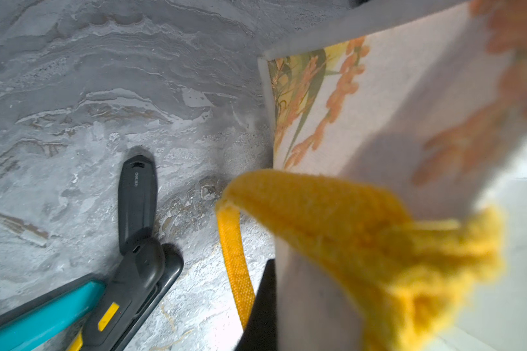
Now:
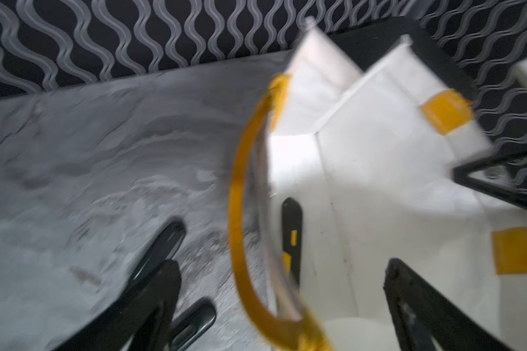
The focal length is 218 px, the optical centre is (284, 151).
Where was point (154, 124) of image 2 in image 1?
[110, 2]
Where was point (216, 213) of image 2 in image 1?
[211, 152]
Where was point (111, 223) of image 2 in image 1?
[54, 155]
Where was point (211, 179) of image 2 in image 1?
[203, 105]
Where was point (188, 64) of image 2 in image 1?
out of view
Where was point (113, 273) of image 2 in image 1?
[66, 223]
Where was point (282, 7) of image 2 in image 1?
out of view
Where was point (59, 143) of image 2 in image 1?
out of view
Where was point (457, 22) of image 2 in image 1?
out of view
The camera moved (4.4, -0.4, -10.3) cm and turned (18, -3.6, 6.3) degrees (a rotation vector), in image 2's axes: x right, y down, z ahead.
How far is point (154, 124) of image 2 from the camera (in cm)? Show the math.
Match in image 1: (110, 2)
Lens distortion: small, but non-square pixels can throw off triangulation
Estimated depth: about 38.0 cm
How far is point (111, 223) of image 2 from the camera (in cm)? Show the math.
Match in image 1: (54, 155)
Lens distortion: small
With the camera's turn undone = (54, 155) rotated by (-18, 3.6, -6.3) degrees = (71, 249)
Shift in x = 71 - 111 = -40 px
Pixels from centre = 71 - 284 = -213 px
Depth = (focal length * move right - pixels from centre * move ahead) / shift = (218 * 4.4 - (-213) * (-10.3)) / (-40) = (959.2 - 2193.9) / (-40) = -1234.7 / (-40) = 30.9 cm
